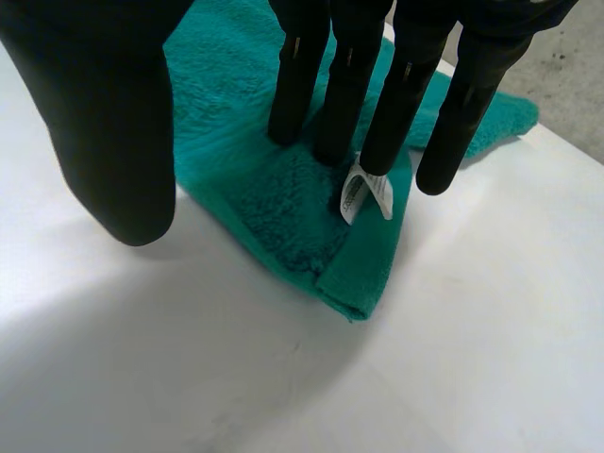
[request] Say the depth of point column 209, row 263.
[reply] About 0.120 m from the camera.
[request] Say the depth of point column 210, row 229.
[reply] About 0.129 m from the camera.
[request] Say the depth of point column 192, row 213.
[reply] About 0.131 m from the camera.
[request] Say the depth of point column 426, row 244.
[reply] About 0.172 m from the camera.
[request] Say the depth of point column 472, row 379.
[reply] About 0.126 m from the camera.
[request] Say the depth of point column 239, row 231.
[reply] About 0.134 m from the camera.
